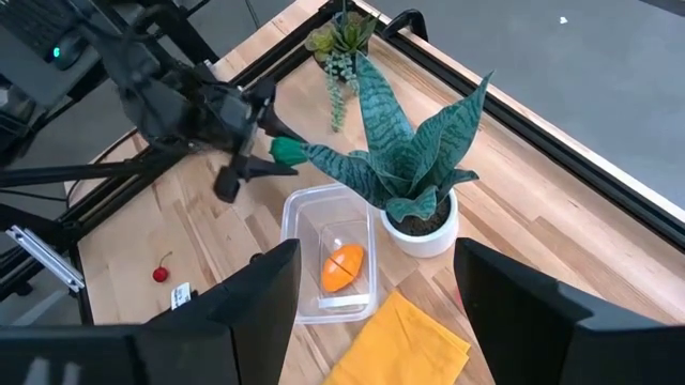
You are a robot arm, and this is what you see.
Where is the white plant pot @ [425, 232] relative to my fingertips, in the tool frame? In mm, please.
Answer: right: 79 mm, down: 133 mm, forward: 275 mm
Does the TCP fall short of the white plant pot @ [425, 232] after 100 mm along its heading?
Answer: yes
